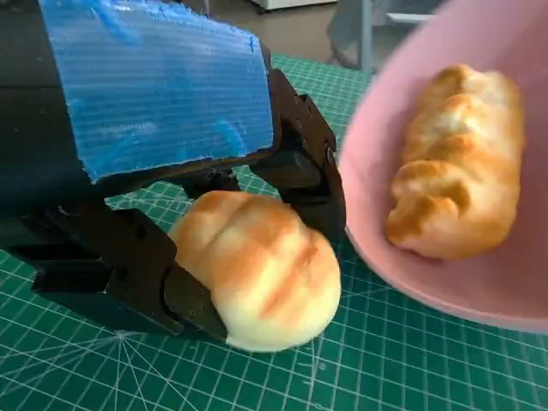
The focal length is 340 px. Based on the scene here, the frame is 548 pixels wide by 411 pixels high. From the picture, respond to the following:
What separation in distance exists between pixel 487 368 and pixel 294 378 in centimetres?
8.9

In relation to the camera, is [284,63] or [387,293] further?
[284,63]

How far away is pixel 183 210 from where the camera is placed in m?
0.204

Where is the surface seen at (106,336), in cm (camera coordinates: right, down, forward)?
(-7.3, 5.6, 14.6)

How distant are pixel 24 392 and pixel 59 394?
0.013 metres

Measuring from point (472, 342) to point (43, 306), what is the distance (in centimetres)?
20.2

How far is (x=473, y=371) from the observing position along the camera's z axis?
150mm

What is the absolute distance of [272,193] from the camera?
222 mm

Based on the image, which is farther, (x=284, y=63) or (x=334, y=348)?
(x=284, y=63)

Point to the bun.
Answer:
[262,269]

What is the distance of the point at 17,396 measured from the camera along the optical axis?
0.419 ft

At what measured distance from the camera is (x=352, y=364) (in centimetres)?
14.8

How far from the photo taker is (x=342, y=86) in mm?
348

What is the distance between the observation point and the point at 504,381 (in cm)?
14.8

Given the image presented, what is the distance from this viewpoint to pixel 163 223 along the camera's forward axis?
19.5 cm

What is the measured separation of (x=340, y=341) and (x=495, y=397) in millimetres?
68

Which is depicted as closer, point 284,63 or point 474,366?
point 474,366

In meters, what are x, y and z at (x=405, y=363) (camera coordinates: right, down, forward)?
(0.060, 0.070, 0.150)
